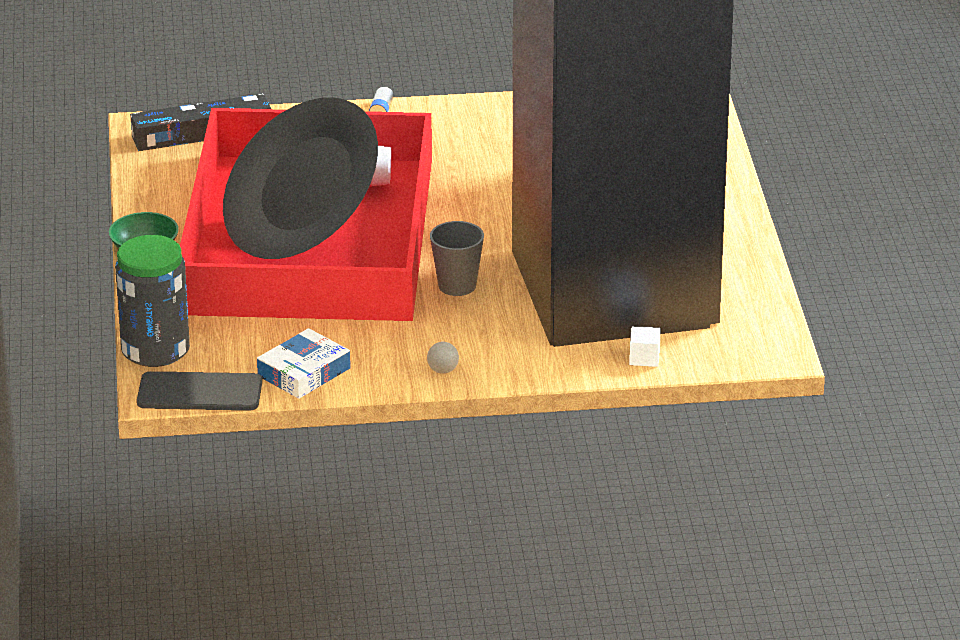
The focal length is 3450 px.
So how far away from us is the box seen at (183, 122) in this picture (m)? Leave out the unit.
4.75
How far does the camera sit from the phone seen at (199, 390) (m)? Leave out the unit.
4.25
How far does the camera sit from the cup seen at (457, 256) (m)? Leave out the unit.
4.40
